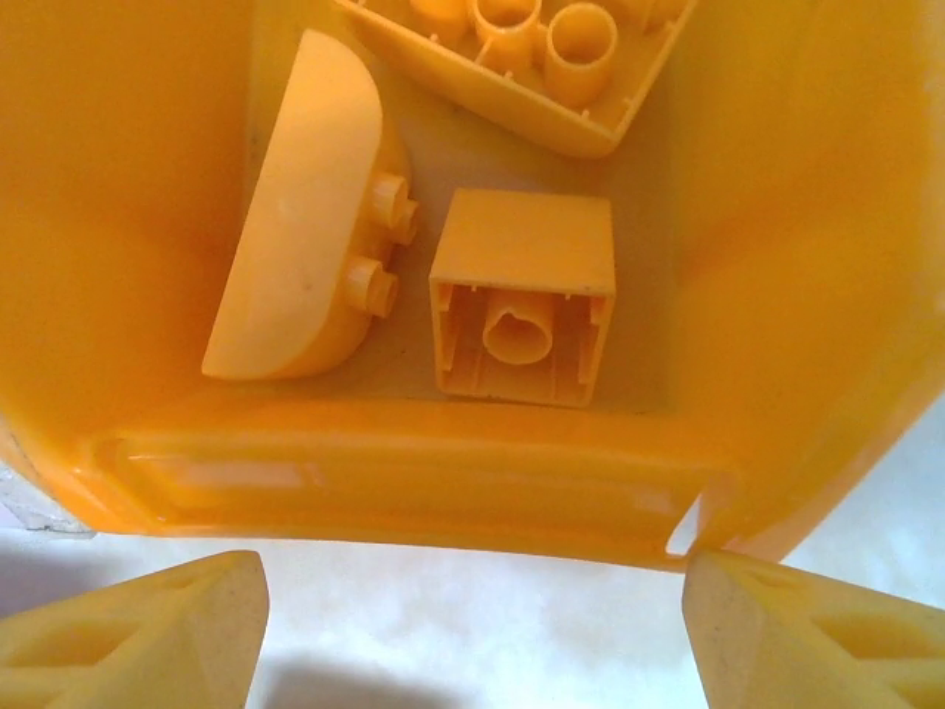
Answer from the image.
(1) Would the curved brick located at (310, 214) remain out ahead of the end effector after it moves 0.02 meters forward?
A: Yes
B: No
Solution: A
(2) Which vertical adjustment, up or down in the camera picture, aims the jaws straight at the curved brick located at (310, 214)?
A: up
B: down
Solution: A
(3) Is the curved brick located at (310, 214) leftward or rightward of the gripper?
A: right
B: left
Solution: B
